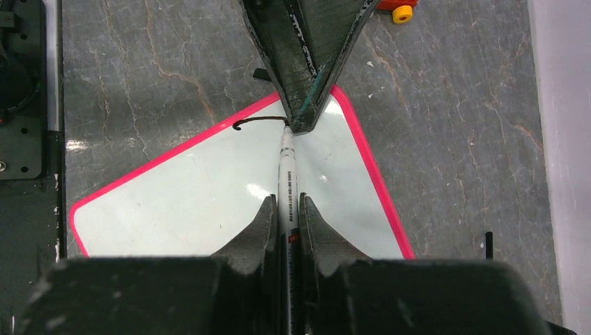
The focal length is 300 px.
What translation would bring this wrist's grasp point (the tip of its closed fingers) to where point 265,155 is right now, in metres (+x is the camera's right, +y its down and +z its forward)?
(-0.018, -0.025, 0.051)

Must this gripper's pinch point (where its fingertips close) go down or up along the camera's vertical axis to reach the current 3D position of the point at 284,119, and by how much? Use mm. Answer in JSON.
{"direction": "up", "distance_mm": 47}

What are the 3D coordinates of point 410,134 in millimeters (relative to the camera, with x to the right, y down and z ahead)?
(170, -50, 441)

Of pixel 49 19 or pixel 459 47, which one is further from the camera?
pixel 459 47

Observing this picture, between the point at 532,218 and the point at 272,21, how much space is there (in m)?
0.55

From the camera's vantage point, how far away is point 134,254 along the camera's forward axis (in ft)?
0.87

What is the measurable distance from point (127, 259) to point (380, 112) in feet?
1.41

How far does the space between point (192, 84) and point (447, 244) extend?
0.42 meters

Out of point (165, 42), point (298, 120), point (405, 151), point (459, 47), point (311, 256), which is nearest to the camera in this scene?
point (311, 256)

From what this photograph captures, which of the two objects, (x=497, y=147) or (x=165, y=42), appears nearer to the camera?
(x=165, y=42)

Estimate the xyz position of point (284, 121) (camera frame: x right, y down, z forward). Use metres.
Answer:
(-0.006, -0.030, 0.190)

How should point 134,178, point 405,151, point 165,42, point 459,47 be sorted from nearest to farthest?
point 134,178 → point 165,42 → point 405,151 → point 459,47

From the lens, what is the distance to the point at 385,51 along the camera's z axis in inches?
17.31

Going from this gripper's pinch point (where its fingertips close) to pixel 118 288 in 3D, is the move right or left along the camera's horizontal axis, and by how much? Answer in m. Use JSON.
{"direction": "left", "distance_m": 0.018}

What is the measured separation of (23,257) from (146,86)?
0.719 ft

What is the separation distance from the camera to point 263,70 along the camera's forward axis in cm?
38.4

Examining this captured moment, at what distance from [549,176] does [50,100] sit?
2.388 feet

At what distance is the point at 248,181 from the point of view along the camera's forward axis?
209 millimetres

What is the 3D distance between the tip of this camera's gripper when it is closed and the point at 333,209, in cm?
4.8

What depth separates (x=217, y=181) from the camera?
0.722 feet

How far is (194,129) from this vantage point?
0.36 metres

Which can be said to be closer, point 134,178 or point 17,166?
point 134,178

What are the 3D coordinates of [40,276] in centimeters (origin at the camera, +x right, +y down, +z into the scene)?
(-26.4, 11.2, 31.0)

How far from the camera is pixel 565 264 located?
0.50 m

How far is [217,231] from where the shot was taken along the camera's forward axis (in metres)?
0.23

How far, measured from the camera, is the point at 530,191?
0.49 m

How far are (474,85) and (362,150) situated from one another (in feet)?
1.35
